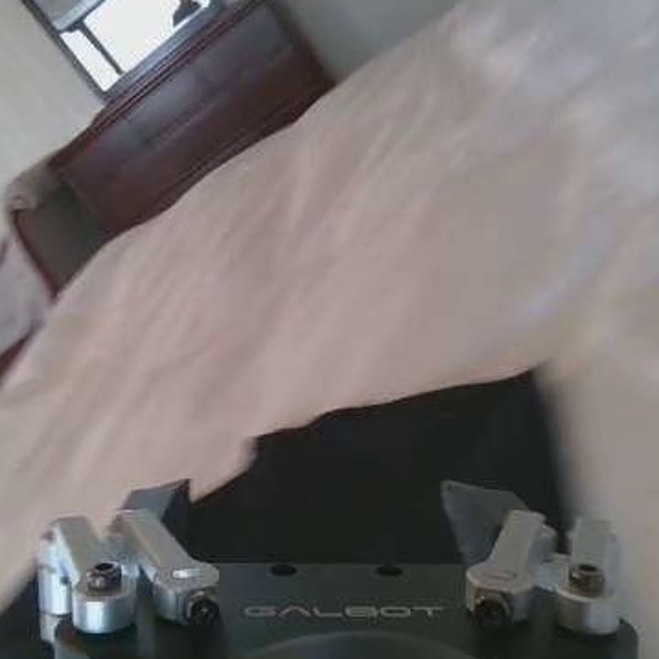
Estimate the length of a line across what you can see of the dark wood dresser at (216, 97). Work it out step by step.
Physical span ≈ 113.9 cm
Opposite edges: (81, 201), (299, 34)
Apparent span = sqrt((299 - 81)^2 + (201 - 34)^2) = 275 px
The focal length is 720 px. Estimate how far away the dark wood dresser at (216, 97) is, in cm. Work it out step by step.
Depth = focal length * physical span / apparent span = 720 * 113.9 / 275 = 298.2 cm
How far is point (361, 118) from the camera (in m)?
0.998
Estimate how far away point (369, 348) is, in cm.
47.0
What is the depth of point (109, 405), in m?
0.711
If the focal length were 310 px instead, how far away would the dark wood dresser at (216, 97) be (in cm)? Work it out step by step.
Depth = focal length * physical span / apparent span = 310 * 113.9 / 275 = 128.4 cm
